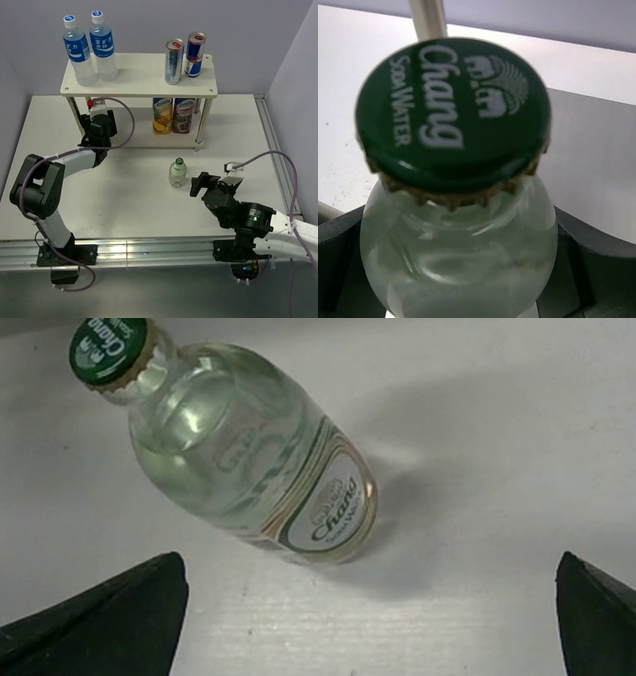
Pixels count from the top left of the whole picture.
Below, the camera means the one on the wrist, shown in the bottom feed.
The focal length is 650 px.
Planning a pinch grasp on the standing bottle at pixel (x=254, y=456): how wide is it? 0.060 meters
